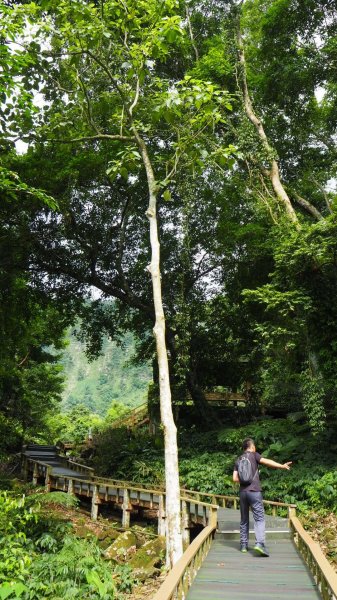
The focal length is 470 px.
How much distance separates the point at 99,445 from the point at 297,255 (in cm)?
1514

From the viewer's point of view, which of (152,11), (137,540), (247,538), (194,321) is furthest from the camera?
(194,321)

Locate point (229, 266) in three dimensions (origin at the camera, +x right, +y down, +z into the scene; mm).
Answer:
(2849, -1565, 21922)

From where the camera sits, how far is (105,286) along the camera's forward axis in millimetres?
21547

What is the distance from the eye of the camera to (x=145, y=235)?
22.0m

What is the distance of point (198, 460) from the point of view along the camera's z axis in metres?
16.7

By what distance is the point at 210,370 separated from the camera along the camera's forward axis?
23.4 m

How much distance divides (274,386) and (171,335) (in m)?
4.97

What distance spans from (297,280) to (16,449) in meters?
19.4

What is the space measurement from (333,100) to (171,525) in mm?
18987

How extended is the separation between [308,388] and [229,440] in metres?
4.43

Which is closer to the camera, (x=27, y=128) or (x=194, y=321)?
(x=27, y=128)

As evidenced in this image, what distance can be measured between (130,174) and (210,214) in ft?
13.6

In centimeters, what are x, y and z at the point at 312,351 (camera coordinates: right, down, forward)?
(433, 155, 1412)

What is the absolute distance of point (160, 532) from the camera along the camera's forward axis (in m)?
13.5

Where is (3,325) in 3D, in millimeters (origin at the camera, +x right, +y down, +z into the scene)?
(-7119, 1100, 20250)

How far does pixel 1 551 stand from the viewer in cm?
714

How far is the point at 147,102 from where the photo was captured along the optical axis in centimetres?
1183

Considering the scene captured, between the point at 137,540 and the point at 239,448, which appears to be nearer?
the point at 137,540

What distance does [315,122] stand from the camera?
2080cm

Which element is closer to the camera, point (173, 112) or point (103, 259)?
point (173, 112)

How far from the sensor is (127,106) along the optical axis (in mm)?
10828

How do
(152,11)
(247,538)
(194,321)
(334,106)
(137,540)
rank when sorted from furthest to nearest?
1. (194,321)
2. (334,106)
3. (137,540)
4. (152,11)
5. (247,538)
